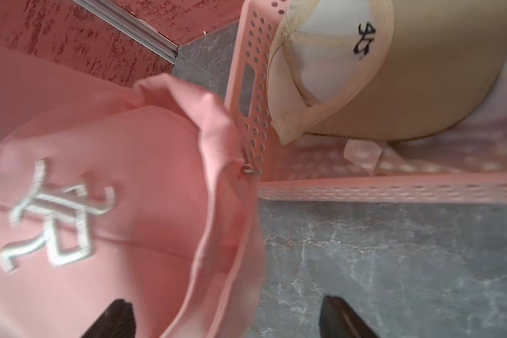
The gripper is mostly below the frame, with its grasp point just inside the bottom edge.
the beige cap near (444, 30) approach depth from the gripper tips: 7.3 inches
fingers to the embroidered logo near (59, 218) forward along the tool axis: 1.5 inches
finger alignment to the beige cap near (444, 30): right by 6.8 inches, up by 2.5 inches
